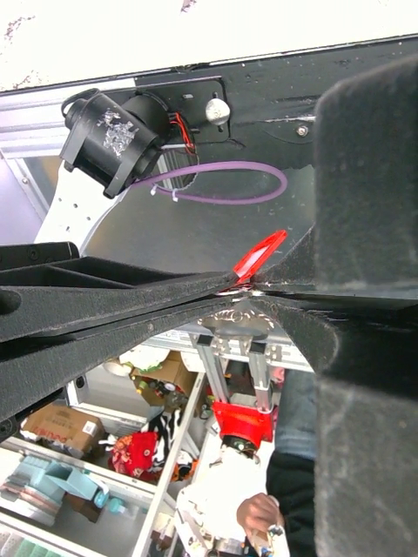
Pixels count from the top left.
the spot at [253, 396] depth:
0.881 meters
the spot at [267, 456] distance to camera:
1.086 meters
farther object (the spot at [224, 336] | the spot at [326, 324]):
The spot at [224, 336]
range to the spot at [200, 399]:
2.059 meters
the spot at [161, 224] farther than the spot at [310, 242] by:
0.477 meters
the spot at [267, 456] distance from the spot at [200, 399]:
1.016 meters
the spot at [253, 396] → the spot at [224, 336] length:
0.253 meters
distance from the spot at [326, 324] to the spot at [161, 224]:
0.509 meters
